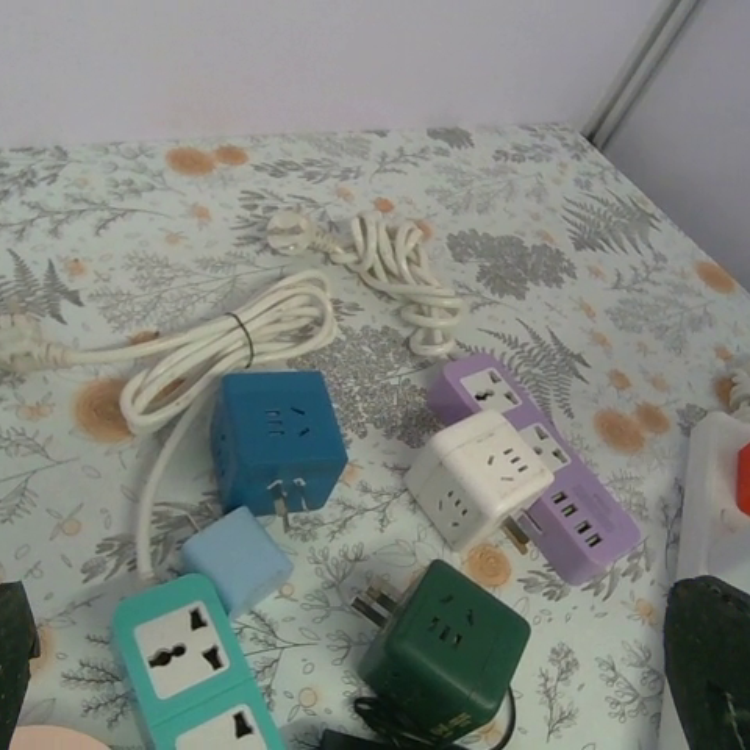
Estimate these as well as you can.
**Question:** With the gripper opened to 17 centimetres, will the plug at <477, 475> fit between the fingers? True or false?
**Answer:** True.

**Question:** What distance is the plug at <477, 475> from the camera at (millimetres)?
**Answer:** About 372 millimetres.

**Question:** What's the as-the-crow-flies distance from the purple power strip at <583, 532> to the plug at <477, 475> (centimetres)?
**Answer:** About 9.0 centimetres.

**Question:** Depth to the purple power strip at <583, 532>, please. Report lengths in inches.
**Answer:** About 16.1 inches.

